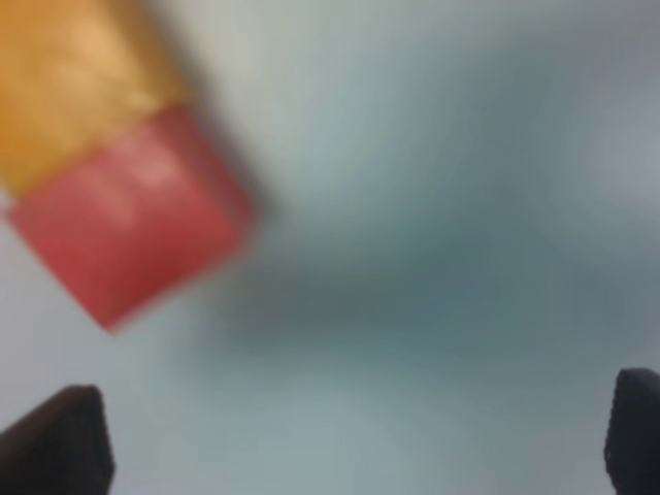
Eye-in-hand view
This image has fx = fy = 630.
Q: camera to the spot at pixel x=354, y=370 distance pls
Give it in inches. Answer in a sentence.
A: I'd say 7.8 in.
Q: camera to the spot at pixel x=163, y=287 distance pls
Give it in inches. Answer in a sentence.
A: I'd say 5.9 in.
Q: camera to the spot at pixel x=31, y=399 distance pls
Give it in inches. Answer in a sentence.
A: I'd say 7.7 in.
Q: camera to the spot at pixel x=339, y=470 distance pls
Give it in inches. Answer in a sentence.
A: I'd say 8.2 in.
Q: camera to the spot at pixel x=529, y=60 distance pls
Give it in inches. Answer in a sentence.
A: I'd say 6.7 in.
